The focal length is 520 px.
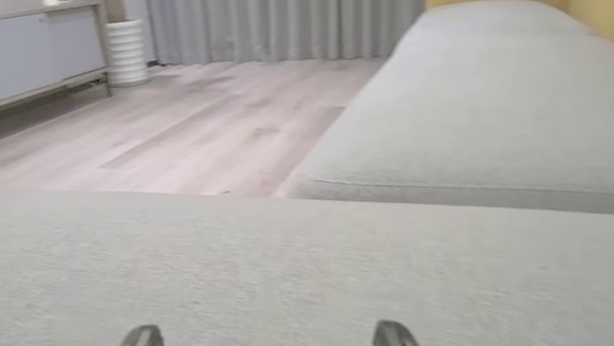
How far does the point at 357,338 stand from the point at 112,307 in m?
0.144

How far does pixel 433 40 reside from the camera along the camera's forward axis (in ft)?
4.921

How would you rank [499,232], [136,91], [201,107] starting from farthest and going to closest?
[136,91] > [201,107] > [499,232]

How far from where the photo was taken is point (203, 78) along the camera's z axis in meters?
3.555

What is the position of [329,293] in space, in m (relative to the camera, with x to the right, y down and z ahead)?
(0.013, 0.067, 0.288)

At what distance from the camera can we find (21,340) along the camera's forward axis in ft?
0.857

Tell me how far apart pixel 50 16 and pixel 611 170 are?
108.32 inches

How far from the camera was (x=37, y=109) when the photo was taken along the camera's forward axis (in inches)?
116.94

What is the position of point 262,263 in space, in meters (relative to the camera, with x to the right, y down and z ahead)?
(-0.028, 0.057, 0.327)

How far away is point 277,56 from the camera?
13.273 feet

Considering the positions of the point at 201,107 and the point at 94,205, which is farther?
the point at 201,107

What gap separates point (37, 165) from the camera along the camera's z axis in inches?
76.60

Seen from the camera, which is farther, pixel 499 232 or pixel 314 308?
pixel 499 232

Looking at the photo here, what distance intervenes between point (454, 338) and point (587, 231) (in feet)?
0.567

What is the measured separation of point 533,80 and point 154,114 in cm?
206.1

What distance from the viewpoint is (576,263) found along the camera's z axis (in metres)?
0.317

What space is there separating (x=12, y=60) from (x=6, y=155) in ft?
1.760

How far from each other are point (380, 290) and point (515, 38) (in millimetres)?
1180

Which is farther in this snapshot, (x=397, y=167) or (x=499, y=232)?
(x=397, y=167)

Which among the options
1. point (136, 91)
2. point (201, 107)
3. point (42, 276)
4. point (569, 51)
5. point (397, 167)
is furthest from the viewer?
point (136, 91)

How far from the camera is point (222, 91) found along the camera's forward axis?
307.9 cm

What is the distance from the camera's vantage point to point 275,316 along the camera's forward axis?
269 mm

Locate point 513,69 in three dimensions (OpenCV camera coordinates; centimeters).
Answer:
(34.7, -16.8, 97.5)
